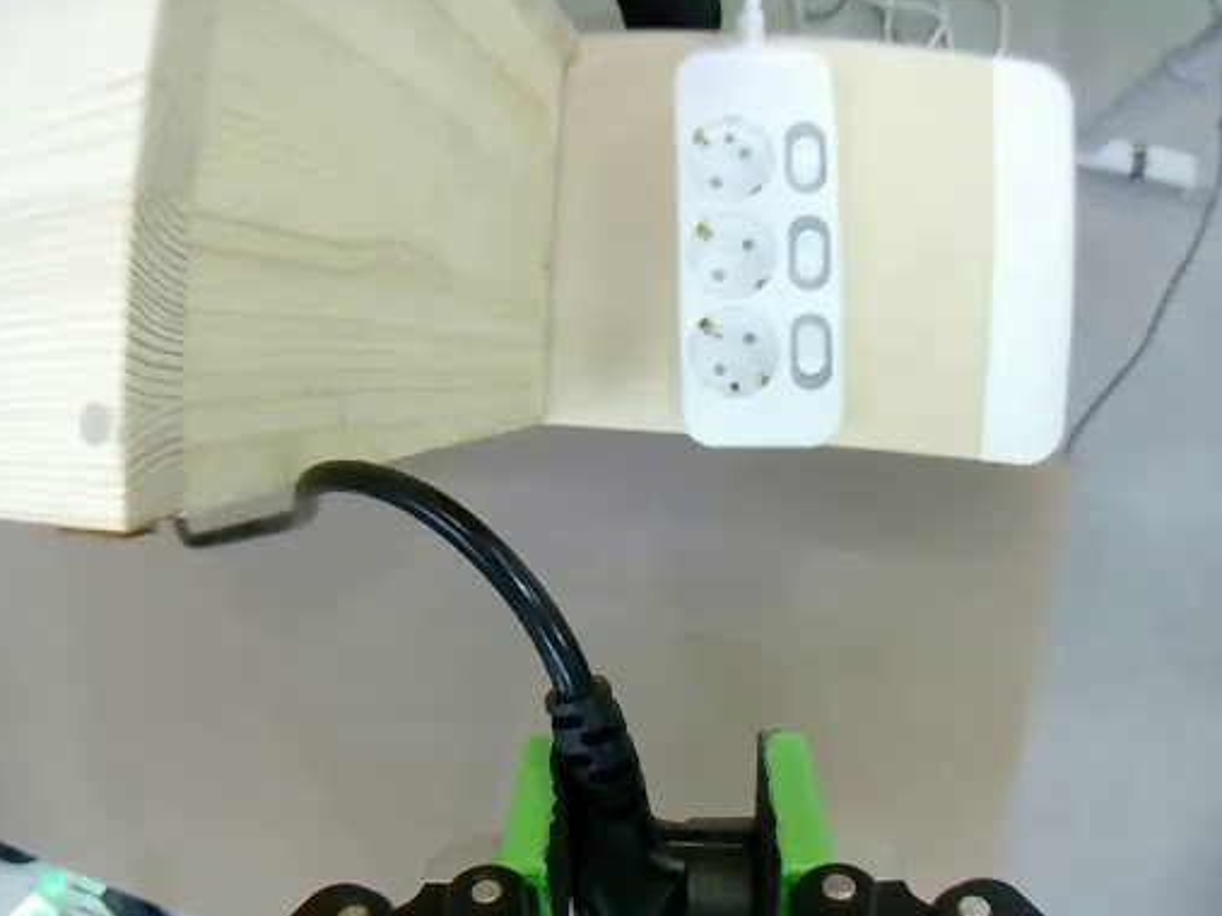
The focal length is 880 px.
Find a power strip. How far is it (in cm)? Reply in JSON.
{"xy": [760, 288], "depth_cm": 35.5}
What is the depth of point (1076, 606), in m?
1.33
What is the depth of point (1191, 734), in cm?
133.5
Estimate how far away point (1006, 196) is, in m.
0.37
